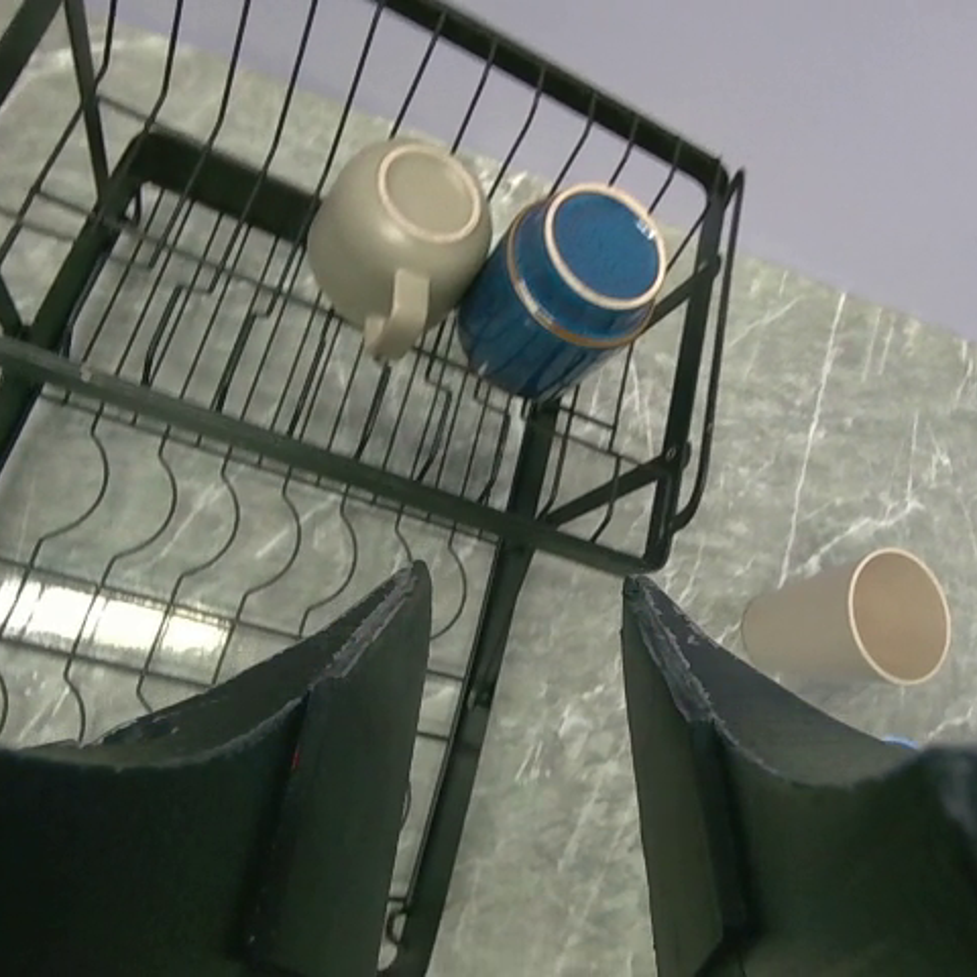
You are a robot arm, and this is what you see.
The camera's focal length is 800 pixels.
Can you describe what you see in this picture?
My dark gripper jaws are over a green marbled surface, with a black wire dish rack holding an upside-down beige mug and an upside-down blue cup, and a beige cup lying outside the rack.

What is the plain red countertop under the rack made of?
The surface under the rack isn't plain red; it's green with pale marble-like veins, though I can't tell what it's made of.

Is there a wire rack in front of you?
Yes, there is a black wire rack.

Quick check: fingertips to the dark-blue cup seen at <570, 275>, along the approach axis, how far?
156 mm

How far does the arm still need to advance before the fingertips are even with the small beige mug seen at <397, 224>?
171 mm

